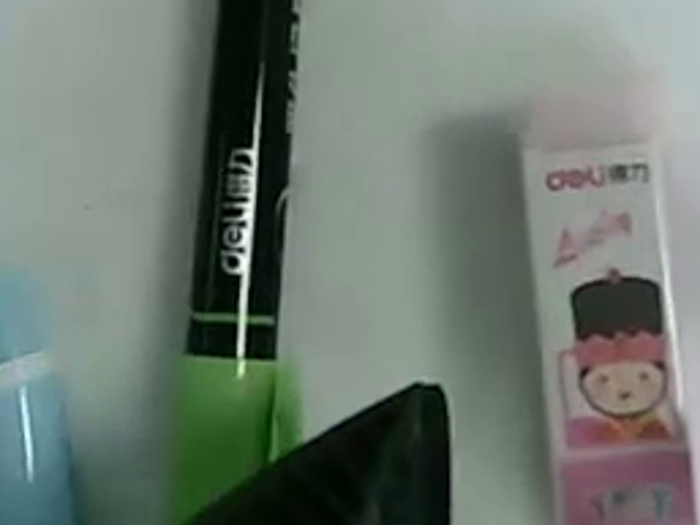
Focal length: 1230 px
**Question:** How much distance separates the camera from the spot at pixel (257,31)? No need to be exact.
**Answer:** The spot at pixel (257,31) has a depth from the camera of 18 cm.

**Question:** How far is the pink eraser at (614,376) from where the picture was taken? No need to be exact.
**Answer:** The scene depth at the pink eraser at (614,376) is 16 cm.

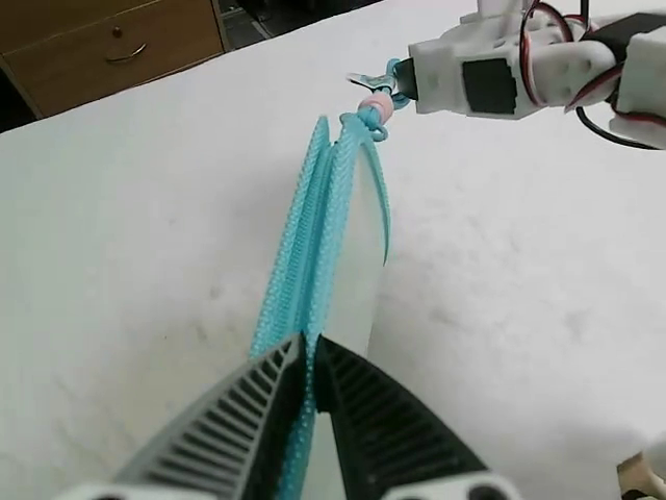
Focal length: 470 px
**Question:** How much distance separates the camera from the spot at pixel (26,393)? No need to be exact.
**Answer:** The spot at pixel (26,393) has a depth from the camera of 30 cm.

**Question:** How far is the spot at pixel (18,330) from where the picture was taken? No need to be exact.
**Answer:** The scene depth at the spot at pixel (18,330) is 32 cm.

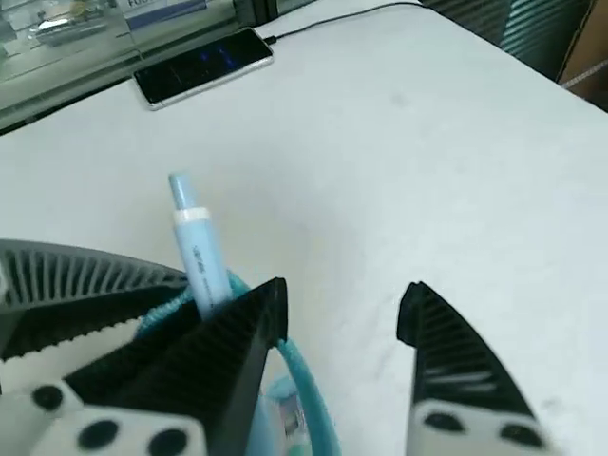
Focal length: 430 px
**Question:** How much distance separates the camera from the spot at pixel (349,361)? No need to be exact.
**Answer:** The spot at pixel (349,361) has a depth from the camera of 33 cm.

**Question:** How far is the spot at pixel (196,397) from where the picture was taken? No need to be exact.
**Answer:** The scene depth at the spot at pixel (196,397) is 8 cm.

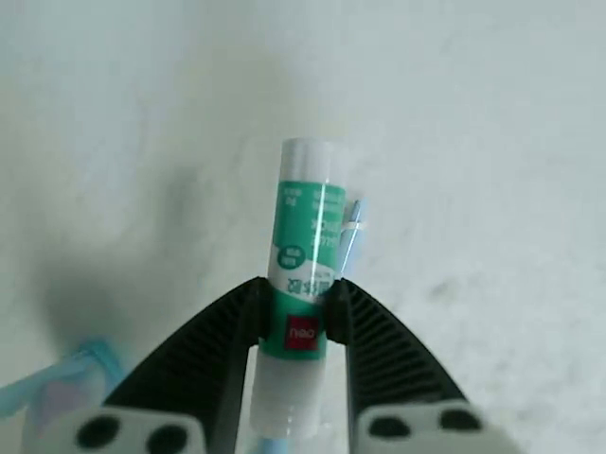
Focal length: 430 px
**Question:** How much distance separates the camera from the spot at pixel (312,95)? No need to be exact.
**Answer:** The spot at pixel (312,95) has a depth from the camera of 24 cm.

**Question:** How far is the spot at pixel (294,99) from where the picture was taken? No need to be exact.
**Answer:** The scene depth at the spot at pixel (294,99) is 24 cm.

